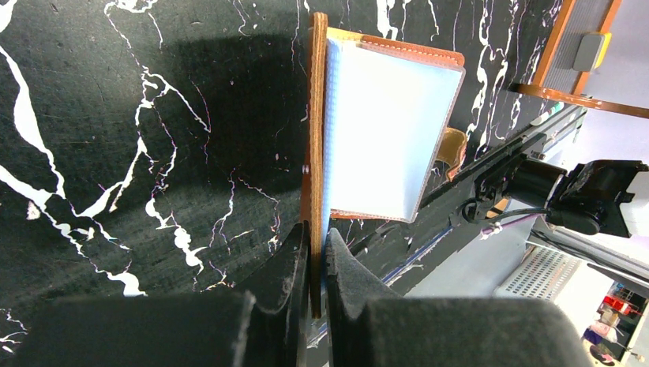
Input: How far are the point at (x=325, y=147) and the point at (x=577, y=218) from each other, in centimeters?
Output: 43.0
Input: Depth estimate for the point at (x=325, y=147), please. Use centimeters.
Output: 10.8
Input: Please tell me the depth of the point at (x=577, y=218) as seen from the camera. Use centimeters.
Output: 40.7
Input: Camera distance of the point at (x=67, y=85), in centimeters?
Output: 12.7
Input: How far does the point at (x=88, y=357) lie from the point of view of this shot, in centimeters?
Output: 3.0
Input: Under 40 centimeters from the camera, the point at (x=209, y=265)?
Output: yes
